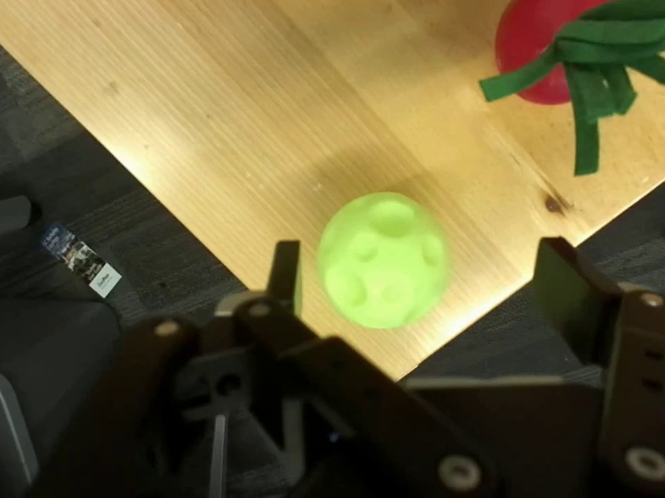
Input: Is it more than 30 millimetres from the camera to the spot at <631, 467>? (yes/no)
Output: yes
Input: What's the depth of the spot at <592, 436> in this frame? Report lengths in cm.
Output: ~8.0 centimetres
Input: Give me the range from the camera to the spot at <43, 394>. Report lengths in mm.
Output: ~1008 millimetres
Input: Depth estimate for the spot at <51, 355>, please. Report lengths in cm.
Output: ~106.4 centimetres
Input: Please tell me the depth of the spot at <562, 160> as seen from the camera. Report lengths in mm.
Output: ~255 millimetres
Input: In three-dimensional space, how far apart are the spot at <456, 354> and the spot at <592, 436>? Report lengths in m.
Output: ~1.247 metres
